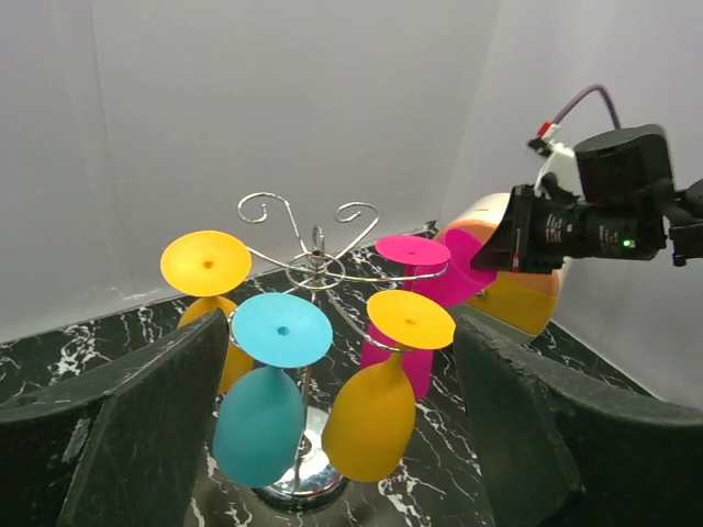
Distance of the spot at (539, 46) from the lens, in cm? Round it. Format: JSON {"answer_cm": 82}
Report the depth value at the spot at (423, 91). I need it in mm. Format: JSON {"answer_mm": 925}
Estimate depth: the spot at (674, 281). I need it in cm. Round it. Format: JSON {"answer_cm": 73}
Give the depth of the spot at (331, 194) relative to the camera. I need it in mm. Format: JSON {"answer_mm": 952}
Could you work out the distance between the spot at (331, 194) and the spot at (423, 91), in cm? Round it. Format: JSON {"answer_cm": 30}
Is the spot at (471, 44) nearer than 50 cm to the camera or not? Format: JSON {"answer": false}
